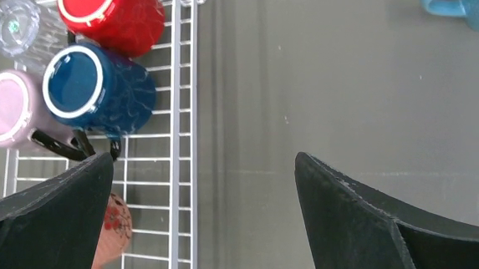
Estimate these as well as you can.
**If the dark blue mug at 95,90 and the mauve-pink mug at 13,118 swapped places, which one would move rightward in the picture, the dark blue mug at 95,90 or the mauve-pink mug at 13,118?**
The mauve-pink mug

**If this photo were printed across a two-page spread, which page would the mauve-pink mug at 13,118 be on, left or right?**
Left

**Which side of the salmon-orange mug at 115,233 would you tap to send it away from the middle of the picture, left or right?**
Right

**If you stood behind the camera looking the way it points, which hand would be on the side of the red mug at 104,5: right or left?**
Left

